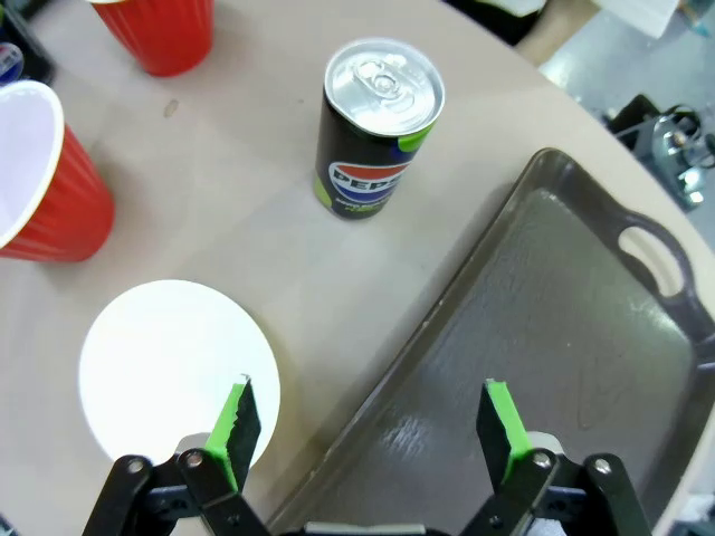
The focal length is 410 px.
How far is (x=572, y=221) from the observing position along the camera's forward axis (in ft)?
0.923

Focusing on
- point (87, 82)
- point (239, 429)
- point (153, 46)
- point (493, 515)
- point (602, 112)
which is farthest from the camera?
point (602, 112)

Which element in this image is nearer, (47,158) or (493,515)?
(493,515)

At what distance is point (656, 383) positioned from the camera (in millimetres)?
271

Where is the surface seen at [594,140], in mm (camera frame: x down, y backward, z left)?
(-120, -300, -202)

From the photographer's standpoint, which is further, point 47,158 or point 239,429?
point 47,158

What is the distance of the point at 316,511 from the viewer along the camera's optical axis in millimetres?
227

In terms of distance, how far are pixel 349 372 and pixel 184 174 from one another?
17.1cm

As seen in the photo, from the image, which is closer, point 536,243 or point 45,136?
point 45,136

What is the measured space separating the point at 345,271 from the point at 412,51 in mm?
140

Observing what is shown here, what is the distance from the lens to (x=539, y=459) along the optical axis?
8.9 cm

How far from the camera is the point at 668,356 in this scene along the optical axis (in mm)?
276

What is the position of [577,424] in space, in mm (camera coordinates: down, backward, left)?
(108, -256, -157)

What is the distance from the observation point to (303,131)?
268 mm

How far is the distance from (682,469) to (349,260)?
1.111ft

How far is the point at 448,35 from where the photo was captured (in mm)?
298

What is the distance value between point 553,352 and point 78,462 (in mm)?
344

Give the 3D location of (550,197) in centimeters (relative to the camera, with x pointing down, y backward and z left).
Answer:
(-6.1, -28.2, -14.2)

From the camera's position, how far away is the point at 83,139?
0.247 metres

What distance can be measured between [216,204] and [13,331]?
0.613 ft

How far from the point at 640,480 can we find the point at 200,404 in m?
0.347

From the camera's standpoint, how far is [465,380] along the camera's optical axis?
252 millimetres

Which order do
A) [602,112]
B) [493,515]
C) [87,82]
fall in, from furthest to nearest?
[602,112]
[87,82]
[493,515]
